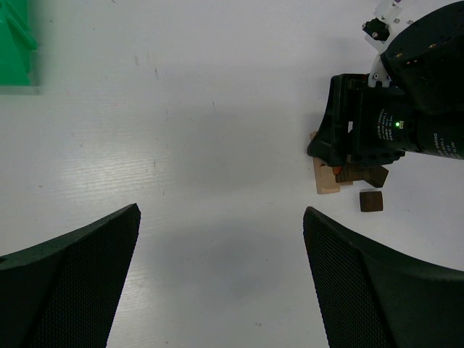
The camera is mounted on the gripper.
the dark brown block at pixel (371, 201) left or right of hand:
right
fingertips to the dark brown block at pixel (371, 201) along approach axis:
0.159 metres
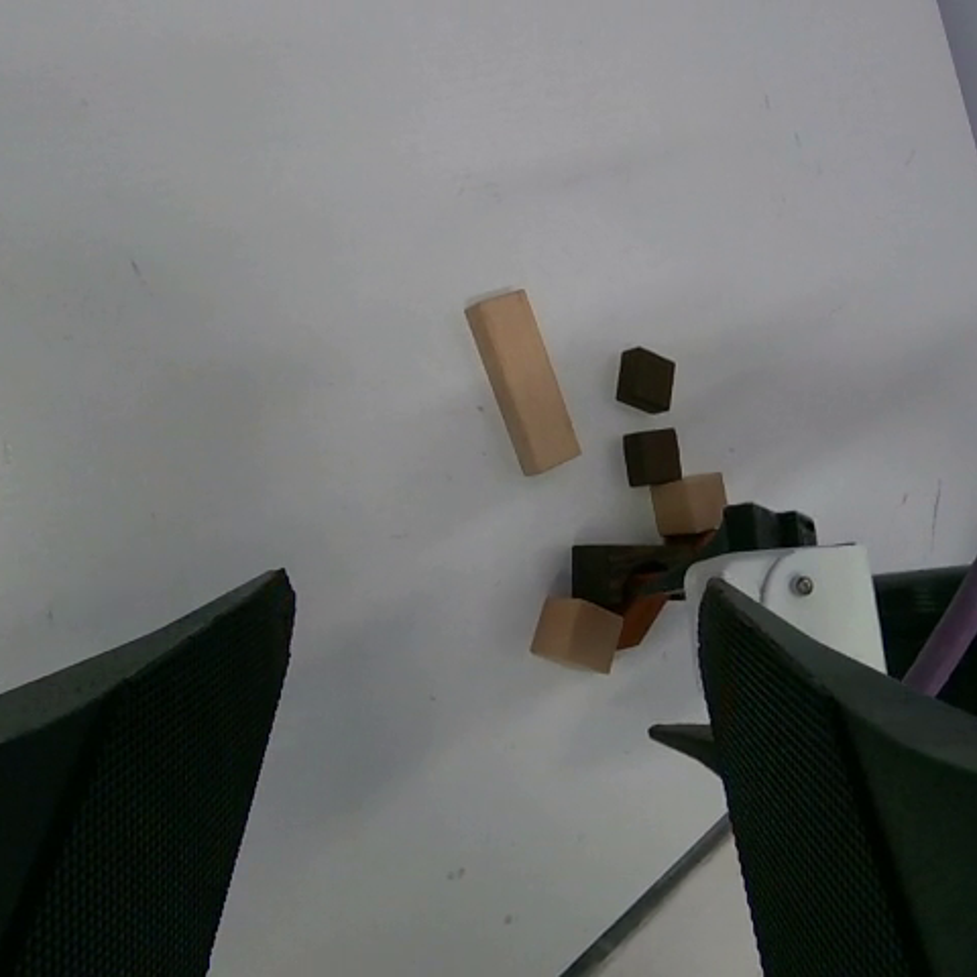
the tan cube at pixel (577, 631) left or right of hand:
right
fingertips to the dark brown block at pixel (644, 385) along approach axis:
0.248 metres
